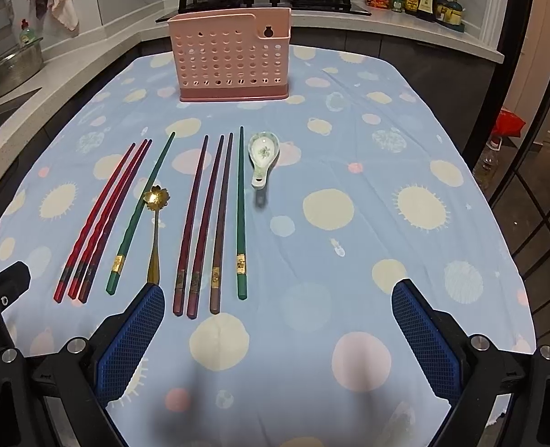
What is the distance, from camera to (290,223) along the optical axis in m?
0.267

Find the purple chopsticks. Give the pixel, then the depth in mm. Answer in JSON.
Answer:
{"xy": [205, 224], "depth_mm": 265}

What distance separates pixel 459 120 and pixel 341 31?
0.633 m

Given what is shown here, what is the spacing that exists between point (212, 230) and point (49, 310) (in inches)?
7.54

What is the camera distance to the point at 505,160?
55.72 inches

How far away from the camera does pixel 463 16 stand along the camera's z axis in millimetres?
793

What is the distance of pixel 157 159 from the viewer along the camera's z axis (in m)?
0.332

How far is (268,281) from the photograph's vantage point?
0.754ft

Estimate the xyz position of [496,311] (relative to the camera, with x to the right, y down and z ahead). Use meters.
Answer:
(0.209, 0.088, 0.197)

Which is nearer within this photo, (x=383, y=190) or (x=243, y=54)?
(x=383, y=190)

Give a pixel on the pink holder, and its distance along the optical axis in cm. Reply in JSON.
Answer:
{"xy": [230, 61], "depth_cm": 37.1}

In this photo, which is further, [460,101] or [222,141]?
[460,101]

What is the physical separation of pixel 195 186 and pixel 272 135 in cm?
11.5

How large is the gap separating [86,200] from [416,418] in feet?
1.308

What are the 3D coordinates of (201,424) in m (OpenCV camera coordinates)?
(-0.051, 0.141, 0.155)

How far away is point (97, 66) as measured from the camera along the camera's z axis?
1.722ft

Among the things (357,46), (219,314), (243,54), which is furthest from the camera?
(357,46)

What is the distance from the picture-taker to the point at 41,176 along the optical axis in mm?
317

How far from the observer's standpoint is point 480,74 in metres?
0.749
